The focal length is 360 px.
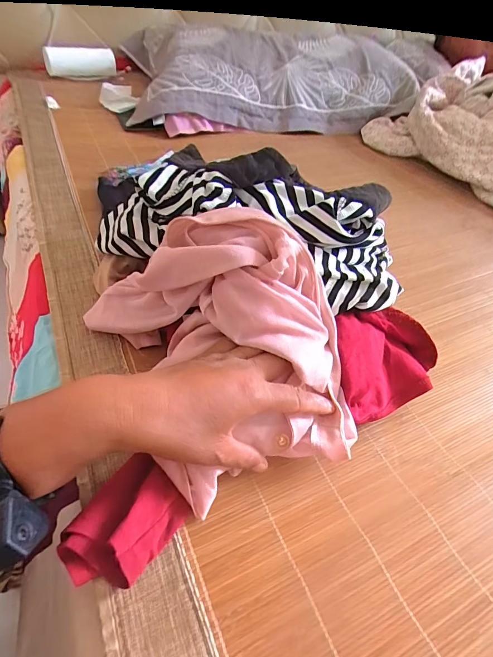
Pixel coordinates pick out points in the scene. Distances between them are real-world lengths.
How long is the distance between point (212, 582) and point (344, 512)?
110mm

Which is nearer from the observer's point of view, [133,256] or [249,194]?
[249,194]

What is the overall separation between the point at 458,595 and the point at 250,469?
16.5 cm

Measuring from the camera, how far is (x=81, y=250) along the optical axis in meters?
0.478

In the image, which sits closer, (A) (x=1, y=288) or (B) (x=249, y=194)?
(B) (x=249, y=194)

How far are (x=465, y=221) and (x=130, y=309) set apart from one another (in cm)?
59.2

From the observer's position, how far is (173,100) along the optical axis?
0.764 meters

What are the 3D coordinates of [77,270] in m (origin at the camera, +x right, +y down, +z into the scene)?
(-0.214, -0.074, 0.455)

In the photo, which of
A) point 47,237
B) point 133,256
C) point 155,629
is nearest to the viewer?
point 155,629

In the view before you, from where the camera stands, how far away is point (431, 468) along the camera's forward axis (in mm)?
313

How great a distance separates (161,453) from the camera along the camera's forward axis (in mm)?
235

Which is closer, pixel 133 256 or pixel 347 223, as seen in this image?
pixel 347 223

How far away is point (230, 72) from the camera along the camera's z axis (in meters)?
0.755

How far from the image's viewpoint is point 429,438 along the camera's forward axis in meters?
0.334

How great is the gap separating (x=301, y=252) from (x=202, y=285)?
0.085 metres

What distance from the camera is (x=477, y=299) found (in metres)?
0.482

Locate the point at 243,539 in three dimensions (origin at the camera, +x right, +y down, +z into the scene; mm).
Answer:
(-2, 154, 264)

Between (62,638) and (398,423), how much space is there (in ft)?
1.206

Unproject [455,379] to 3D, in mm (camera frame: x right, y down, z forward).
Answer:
(222, 54, 382)

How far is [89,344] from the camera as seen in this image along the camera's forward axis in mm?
372

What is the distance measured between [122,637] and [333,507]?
0.165 meters

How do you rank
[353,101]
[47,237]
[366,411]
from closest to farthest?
[366,411]
[47,237]
[353,101]

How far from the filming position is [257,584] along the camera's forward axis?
244 millimetres
